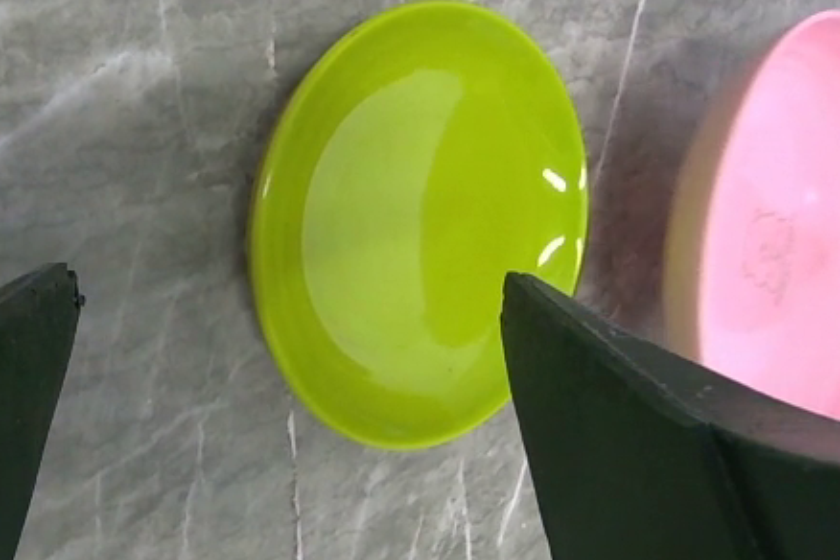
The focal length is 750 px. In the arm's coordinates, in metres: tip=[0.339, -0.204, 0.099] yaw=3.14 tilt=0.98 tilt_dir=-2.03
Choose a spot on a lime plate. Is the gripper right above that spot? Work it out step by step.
Lime plate: at (424, 173)
Going straight down, the gripper lands at: (137, 245)
Gap right in the image: about 0.101 m
Gap up in the image: about 0.021 m
Image right, in the arm's axes = (cos(yaw), sin(yaw)) = (cos(3.14), sin(3.14)) = (-1.000, 0.002)
Image up, in the arm's axes = (-sin(yaw), cos(yaw)) = (-0.002, -1.000)
Move = gap right * image right + gap up * image up = 0.101 * (-1.000, 0.002) + 0.021 * (-0.002, -1.000) = (-0.101, -0.021) m
New position = tip + move = (0.339, -0.204) + (-0.101, -0.021) = (0.238, -0.225) m
Length of the move = sqrt((-0.101)^2 + (-0.021)^2) = 0.103 m
Lined up (within 0.02 m)? 0.103 >= 0.02, so no
